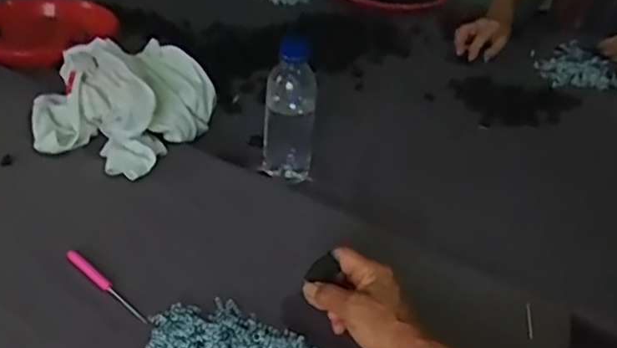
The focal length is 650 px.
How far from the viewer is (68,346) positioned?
0.529 metres

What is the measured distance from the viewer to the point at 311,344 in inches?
21.50

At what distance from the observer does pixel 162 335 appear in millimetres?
546

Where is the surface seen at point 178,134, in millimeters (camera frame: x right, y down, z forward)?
(-165, -50, 827)

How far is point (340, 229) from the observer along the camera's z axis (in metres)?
0.690

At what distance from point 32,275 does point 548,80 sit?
3.131 ft

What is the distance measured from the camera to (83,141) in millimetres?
801

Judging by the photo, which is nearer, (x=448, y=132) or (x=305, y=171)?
(x=305, y=171)

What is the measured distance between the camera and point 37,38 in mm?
1187

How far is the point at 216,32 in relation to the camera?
120.1cm

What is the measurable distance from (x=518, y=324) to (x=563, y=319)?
0.043 m

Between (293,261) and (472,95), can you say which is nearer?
(293,261)

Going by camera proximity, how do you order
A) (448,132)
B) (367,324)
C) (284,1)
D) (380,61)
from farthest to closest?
(284,1), (380,61), (448,132), (367,324)

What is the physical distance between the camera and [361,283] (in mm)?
548

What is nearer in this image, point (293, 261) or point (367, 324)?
point (367, 324)

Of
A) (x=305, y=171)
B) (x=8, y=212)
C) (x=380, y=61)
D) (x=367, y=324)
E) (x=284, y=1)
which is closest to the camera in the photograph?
(x=367, y=324)

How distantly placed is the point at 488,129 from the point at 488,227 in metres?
0.257

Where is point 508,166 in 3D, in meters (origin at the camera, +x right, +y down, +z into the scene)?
(0.305, -0.012, 0.987)

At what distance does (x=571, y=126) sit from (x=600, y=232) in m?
0.269

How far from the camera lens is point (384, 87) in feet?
3.739

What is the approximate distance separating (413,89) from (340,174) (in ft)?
0.640

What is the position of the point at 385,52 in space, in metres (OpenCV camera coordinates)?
(0.138, -0.218, 1.168)

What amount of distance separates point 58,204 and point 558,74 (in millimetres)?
887
